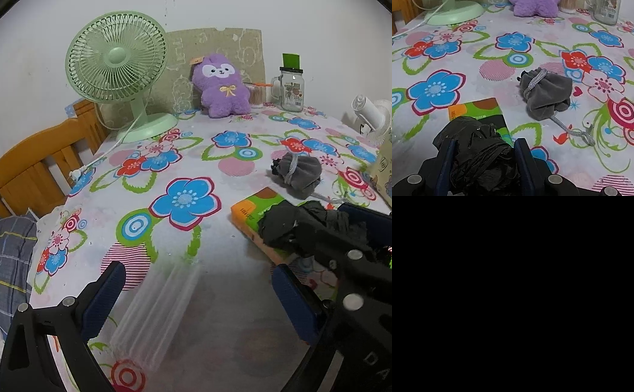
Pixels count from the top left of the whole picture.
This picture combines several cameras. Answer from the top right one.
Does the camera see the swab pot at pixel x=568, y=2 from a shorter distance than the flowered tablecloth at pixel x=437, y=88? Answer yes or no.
No.

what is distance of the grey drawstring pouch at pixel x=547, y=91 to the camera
Its depth is about 7.9 inches.

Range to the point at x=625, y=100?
Its depth is about 9.2 inches.

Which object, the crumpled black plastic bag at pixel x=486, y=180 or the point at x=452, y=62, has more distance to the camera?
My answer is the point at x=452, y=62.

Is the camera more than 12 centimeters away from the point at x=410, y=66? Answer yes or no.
Yes.

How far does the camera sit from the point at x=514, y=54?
I'd estimate 12.3 inches.

